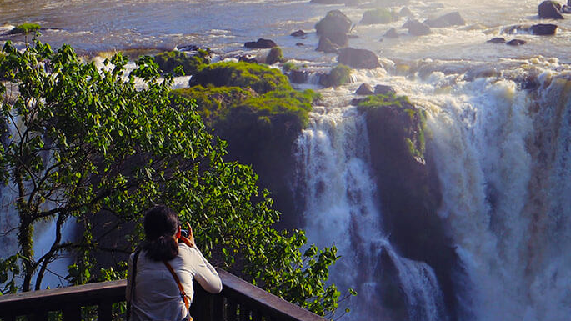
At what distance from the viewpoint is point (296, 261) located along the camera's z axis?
34.4ft

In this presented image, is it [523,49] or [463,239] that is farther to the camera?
[523,49]

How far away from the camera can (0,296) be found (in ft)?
16.9

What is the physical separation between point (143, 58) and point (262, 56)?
18643mm

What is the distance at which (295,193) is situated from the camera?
22386 millimetres

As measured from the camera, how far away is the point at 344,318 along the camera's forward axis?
857 inches

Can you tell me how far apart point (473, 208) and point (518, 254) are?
1575mm

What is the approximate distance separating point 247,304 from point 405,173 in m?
17.8

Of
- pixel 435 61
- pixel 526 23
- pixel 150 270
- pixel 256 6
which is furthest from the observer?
pixel 256 6

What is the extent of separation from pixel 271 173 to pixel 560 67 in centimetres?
905

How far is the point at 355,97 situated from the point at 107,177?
47.0 feet

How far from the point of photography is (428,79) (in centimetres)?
2665

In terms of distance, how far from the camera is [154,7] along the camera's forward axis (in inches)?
1574

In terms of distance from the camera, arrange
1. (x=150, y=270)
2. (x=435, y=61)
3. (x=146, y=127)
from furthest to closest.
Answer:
1. (x=435, y=61)
2. (x=146, y=127)
3. (x=150, y=270)

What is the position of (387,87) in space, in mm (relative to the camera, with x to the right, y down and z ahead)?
(2663, -1898, 24910)

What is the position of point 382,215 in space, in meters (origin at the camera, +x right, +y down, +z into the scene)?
(2.32, 1.32, 22.80)

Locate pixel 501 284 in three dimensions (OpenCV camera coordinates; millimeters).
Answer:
(5180, 2982, 22606)

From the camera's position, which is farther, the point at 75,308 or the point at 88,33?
the point at 88,33

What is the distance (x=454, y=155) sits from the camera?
76.6 feet

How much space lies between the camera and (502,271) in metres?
22.8

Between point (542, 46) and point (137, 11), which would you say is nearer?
point (542, 46)

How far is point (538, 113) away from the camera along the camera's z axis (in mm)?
23303

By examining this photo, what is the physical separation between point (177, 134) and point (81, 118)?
1.05 metres
